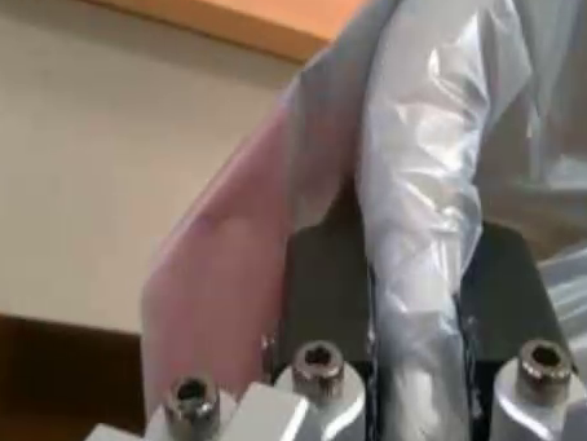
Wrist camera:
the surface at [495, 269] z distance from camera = 109 mm.
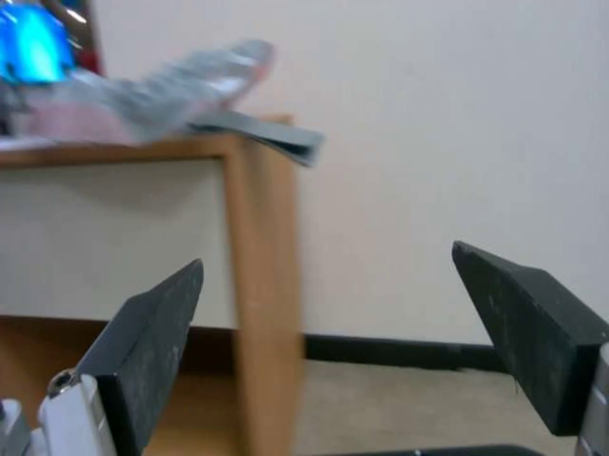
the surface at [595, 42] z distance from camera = 553 mm.
